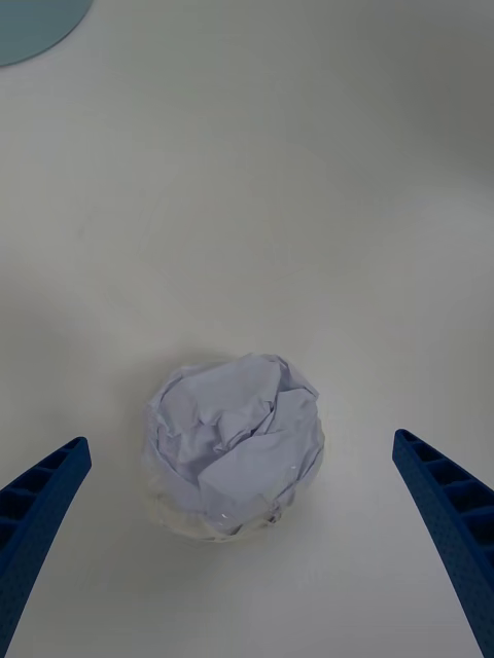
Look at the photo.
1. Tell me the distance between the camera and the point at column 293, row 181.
About 9.1 in.
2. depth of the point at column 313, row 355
About 8.2 in.
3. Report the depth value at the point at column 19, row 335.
About 7.8 in.
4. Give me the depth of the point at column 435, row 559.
About 7.6 in.
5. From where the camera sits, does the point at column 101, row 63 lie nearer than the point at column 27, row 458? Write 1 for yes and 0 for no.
0
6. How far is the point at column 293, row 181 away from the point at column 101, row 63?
About 5.3 in.
